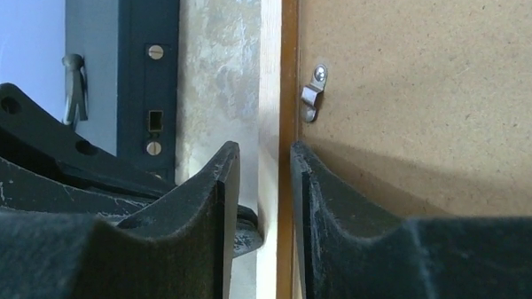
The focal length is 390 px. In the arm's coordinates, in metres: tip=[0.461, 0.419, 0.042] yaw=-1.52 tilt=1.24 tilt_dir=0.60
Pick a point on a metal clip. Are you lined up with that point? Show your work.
Metal clip: at (313, 90)
Going straight down, the gripper lands at: (278, 149)
Offset right in the picture ≈ 0.015 m
Offset up in the picture ≈ 0.022 m
Picture right, in the arm's axes = (cos(yaw), sin(yaw)) = (cos(-1.52), sin(-1.52)) = (0.051, -0.999)
Picture up, in the arm's axes = (-sin(yaw), cos(yaw)) = (0.999, 0.051)
Move = offset right · picture right + offset up · picture up = 0.015 · (0.051, -0.999) + 0.022 · (0.999, 0.051) = (0.023, -0.014) m
Goal = tip + move = (0.461, 0.419) + (0.023, -0.014) = (0.484, 0.405) m
Length of the move = √(0.023² + (-0.014)²) = 0.027 m
Lined up (within 0.02 m)? 0.027 ≥ 0.02, so no
